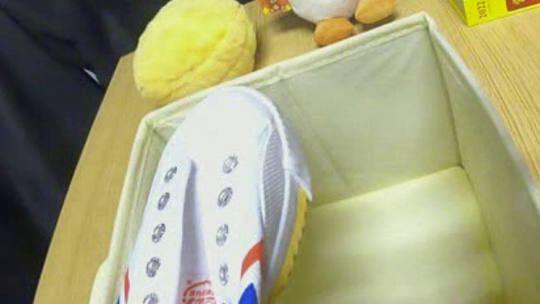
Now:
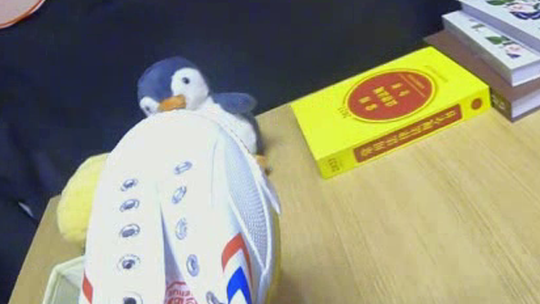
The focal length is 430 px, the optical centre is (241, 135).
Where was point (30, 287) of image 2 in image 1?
[96, 164]
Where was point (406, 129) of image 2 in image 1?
out of view
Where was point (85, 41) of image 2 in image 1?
out of view
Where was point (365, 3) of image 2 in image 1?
out of view
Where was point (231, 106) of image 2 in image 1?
out of view
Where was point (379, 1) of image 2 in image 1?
out of view
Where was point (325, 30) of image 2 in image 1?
out of view
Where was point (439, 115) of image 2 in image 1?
out of view
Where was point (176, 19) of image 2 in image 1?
out of view
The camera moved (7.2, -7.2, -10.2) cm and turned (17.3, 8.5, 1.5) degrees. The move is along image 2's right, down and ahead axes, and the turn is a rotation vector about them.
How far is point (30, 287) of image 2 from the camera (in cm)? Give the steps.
In image 1: (96, 164)
Lens distortion: too large to triangulate
Depth ≈ 61.1 cm
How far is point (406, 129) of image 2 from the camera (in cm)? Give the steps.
In image 1: out of view, so can't triangulate
Depth ≈ 54.8 cm
